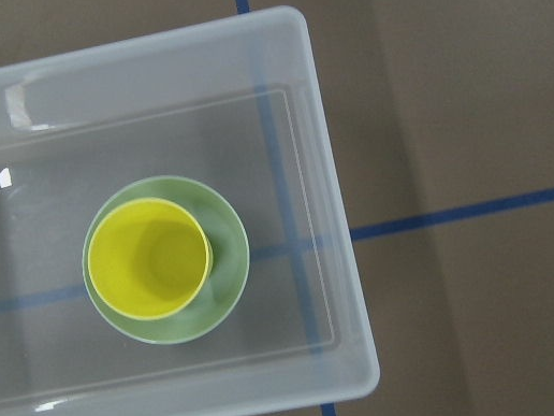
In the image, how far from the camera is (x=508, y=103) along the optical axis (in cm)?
39.6

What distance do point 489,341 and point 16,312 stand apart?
36.5 cm

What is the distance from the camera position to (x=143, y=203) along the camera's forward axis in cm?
31.9

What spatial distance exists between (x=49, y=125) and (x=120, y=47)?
0.128m

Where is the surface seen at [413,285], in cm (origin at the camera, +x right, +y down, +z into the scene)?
(10.3, 5.9, 38.2)

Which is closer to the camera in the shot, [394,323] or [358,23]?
[394,323]

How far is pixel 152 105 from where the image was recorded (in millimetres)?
396

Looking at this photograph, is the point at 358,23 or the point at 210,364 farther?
the point at 358,23

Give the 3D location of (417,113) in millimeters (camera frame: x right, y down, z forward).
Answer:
(109, -74, 398)

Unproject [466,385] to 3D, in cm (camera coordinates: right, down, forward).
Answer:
(13.9, 13.0, 37.2)

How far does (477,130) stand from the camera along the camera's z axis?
0.394 meters

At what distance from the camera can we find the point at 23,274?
15.45 inches

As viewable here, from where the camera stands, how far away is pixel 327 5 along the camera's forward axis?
1.349ft

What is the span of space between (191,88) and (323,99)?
4.12 inches

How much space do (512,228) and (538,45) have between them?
146mm

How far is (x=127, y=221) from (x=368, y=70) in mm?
222

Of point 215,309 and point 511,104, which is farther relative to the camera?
point 511,104

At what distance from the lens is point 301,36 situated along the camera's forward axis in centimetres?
30.5

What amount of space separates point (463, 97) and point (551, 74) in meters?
0.070

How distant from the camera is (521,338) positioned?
0.374 meters

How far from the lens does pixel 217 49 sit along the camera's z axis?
33.2 centimetres
